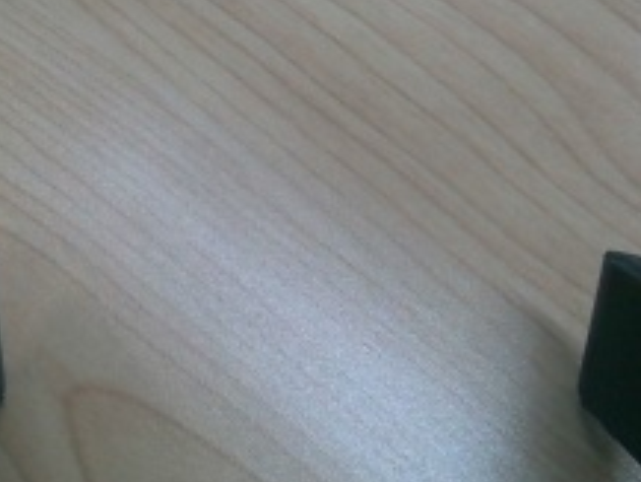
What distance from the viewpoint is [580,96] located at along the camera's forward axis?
0.13 metres

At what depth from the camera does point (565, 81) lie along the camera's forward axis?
13.5 centimetres

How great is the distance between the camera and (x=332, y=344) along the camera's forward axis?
10.4cm

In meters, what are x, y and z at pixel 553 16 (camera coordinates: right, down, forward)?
(0.048, -0.047, 0.143)

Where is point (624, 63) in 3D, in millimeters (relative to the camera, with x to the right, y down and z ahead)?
(60, -36, 138)

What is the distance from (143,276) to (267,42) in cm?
5.7

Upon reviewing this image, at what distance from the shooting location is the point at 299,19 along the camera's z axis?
0.444 feet

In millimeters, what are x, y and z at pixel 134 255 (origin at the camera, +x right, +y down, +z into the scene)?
(-32, 3, 106)

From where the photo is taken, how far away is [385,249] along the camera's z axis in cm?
11.3

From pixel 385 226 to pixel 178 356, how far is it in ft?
0.14

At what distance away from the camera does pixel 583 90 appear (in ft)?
0.44

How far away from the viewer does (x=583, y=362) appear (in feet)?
0.32

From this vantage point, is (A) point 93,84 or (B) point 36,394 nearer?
(B) point 36,394

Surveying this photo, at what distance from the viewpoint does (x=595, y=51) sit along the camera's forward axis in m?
0.14

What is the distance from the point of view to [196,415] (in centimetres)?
9.6

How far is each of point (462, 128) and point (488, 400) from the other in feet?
0.17

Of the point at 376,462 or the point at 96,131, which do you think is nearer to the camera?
the point at 376,462

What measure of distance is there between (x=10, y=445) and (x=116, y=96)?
0.07 metres

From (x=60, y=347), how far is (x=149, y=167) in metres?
0.04

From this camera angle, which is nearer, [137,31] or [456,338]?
[456,338]
